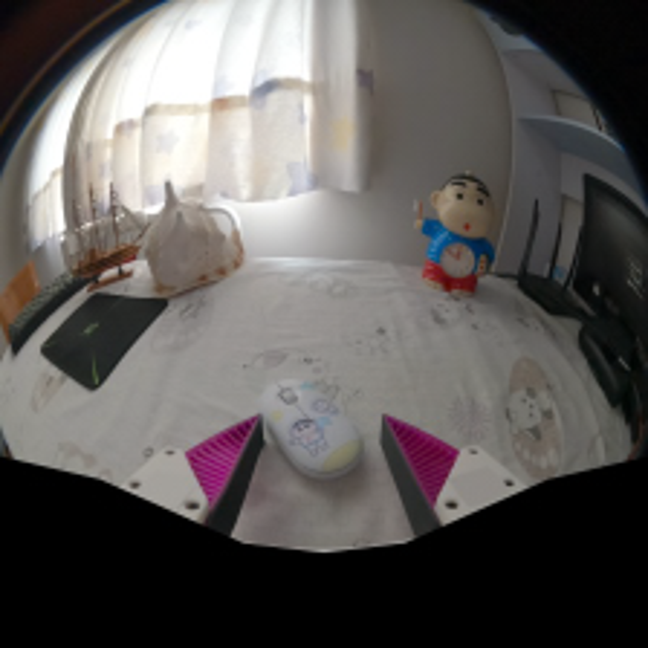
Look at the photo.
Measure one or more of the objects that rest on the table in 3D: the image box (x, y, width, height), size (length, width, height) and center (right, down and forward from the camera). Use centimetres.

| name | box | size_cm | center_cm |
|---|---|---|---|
| white computer mouse | [260, 379, 102, 101] | [10.3, 5.5, 2.5] | [-1.4, 8.4, 19.4] |

